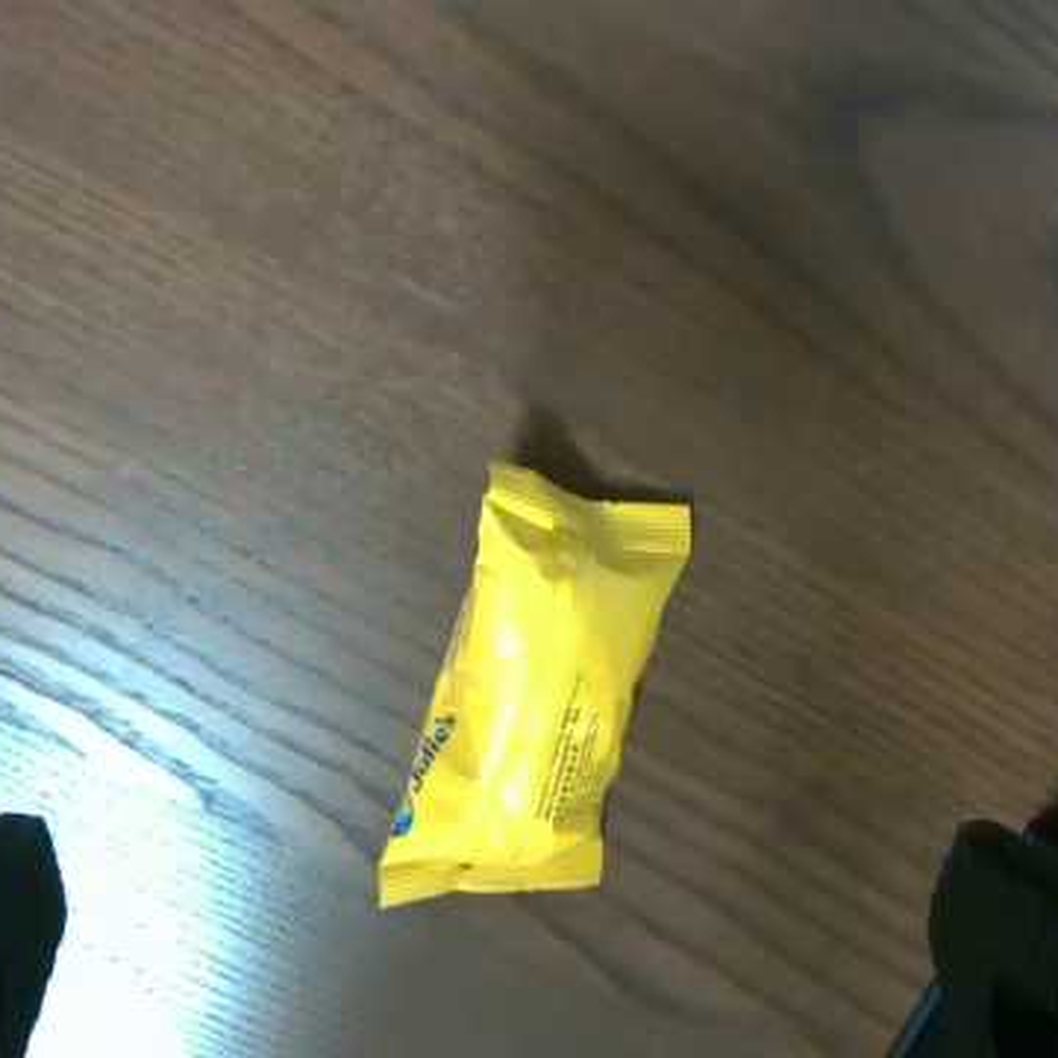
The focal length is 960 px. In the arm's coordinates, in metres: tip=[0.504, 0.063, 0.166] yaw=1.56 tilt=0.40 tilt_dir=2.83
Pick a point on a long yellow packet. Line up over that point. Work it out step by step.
Long yellow packet: pixel (577, 556)
Where the gripper would land: (409, 602)
Offset right in the image ~ 0.041 m
Offset up in the image ~ 0.016 m
Image right, in the arm's axes = (cos(yaw), sin(yaw)) = (cos(1.56), sin(1.56)) = (0.011, 1.000)
Image up, in the arm's axes = (-sin(yaw), cos(yaw)) = (-1.000, 0.011)
Move = offset right * image right + offset up * image up = 0.041 * (0.011, 1.000) + 0.016 * (-1.000, 0.011) = (-0.016, 0.041) m
Goal = tip + move = (0.504, 0.063) + (-0.016, 0.041) = (0.488, 0.104) m
Length of the move = sqrt((-0.016)**2 + 0.041**2) = 0.044 m
Already lined up (within 0.02 m)? 0.044 >= 0.02, so no
